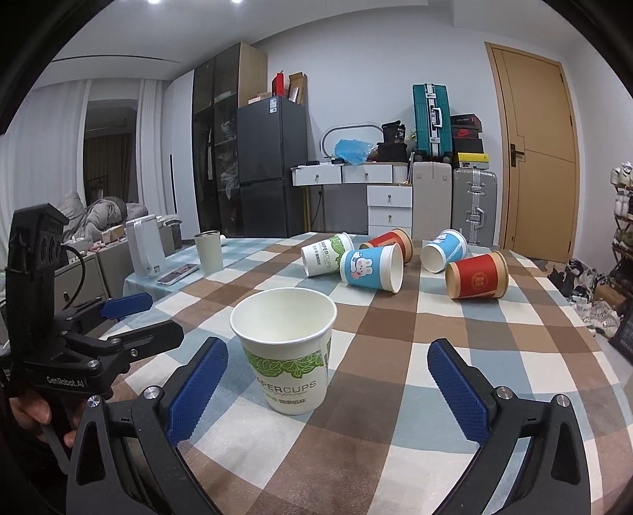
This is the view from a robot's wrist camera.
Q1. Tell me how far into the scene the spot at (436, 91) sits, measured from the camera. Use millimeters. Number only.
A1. 1355

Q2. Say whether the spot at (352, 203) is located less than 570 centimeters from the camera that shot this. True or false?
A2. true

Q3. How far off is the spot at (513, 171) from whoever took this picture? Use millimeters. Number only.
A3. 1670

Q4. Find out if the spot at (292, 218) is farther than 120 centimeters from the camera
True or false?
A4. true

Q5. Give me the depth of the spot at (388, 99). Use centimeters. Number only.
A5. 188

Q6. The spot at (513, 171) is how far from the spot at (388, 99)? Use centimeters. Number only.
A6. 141

